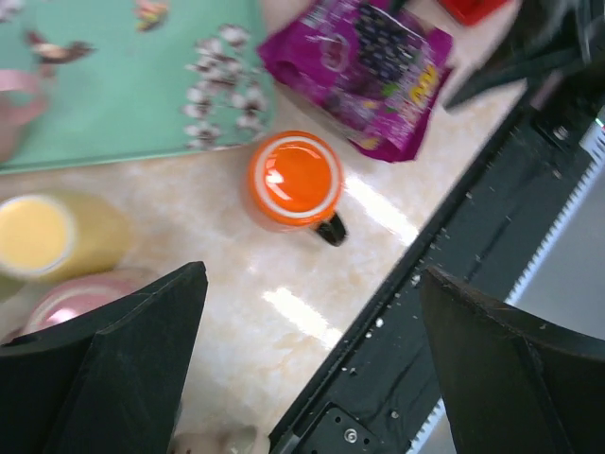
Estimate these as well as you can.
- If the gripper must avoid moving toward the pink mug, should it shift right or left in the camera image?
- right
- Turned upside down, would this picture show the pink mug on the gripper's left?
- no
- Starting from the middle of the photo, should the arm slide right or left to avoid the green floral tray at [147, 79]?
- right
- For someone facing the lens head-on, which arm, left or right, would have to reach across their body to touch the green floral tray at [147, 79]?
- left
